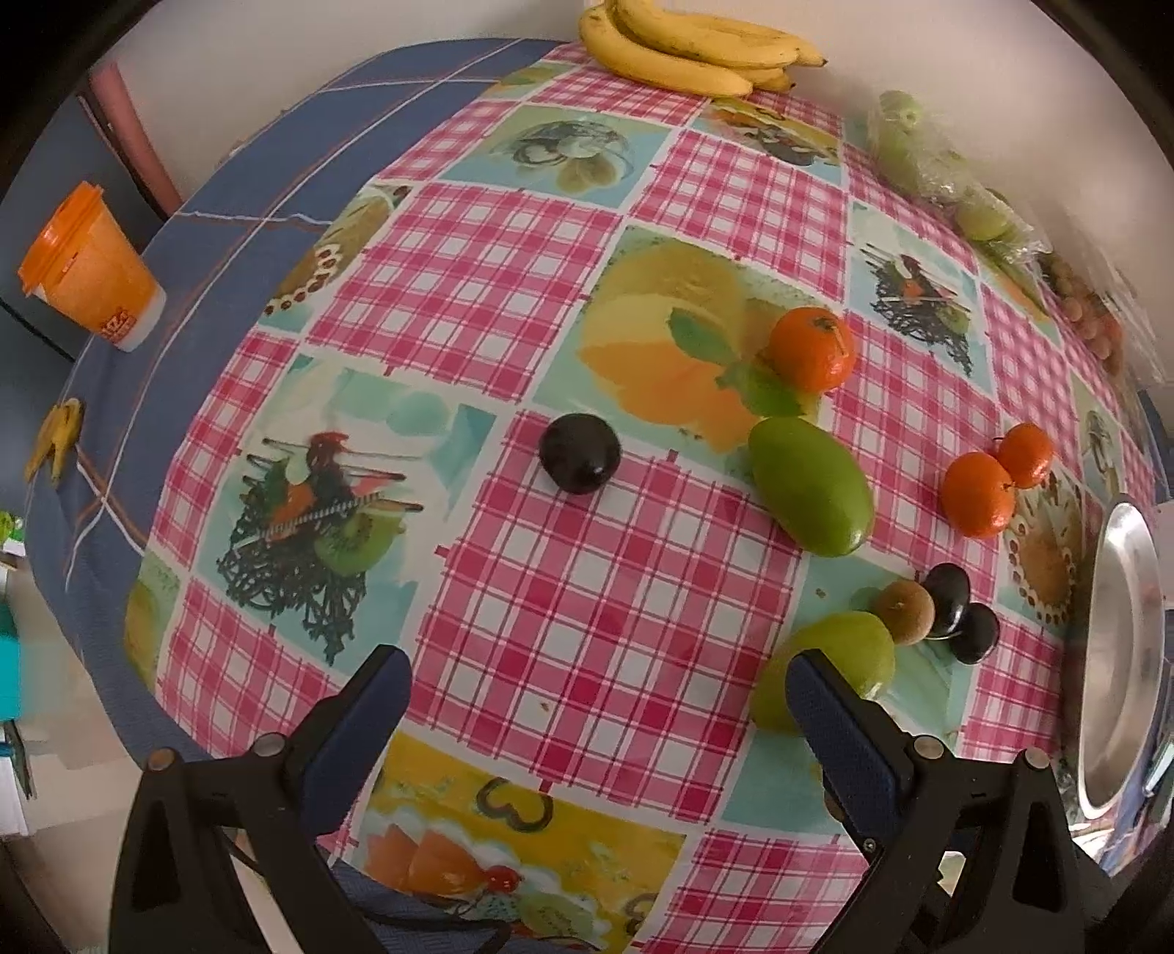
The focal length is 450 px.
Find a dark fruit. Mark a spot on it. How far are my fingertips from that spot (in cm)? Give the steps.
Where the fingertips would meet: at (593, 633), depth: about 13.1 cm
Dark fruit: at (580, 445), depth: about 14.2 cm
Forward = object depth - fingertip depth = 14.2 - 13.1 = 1.1 cm
Right of the fingertips: about -0.4 cm
Down from the fingertips: about -5.7 cm
Total distance = sqrt(forward^2 + right^2 + down^2) = sqrt(1.1^2 + (-0.4)^2 + (-5.7)^2) = 5.8 cm
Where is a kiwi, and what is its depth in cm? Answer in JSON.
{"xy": [902, 604], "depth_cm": 13.4}
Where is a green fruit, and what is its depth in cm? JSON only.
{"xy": [808, 478], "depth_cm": 13.5}
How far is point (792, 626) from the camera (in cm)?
15.1
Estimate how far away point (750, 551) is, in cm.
15.8
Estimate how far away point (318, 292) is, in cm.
17.9
